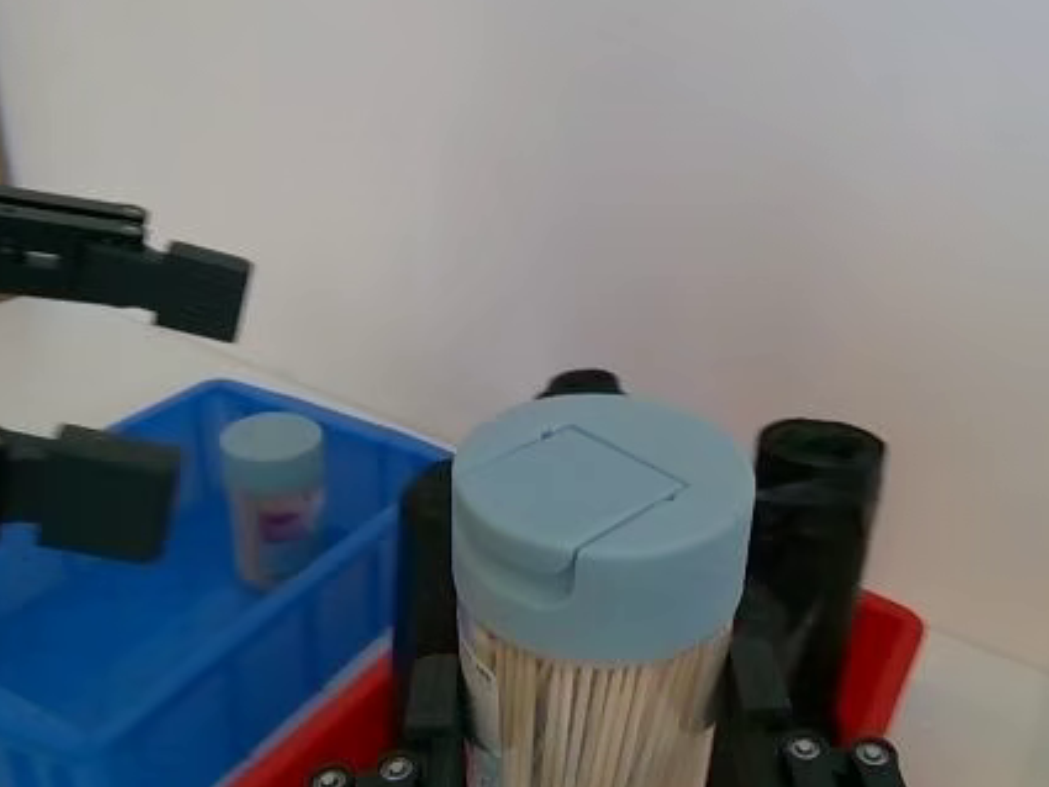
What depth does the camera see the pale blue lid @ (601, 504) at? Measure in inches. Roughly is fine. It's roughly 6in from the lens.
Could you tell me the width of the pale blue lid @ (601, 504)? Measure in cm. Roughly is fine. Around 4cm, I'd say.
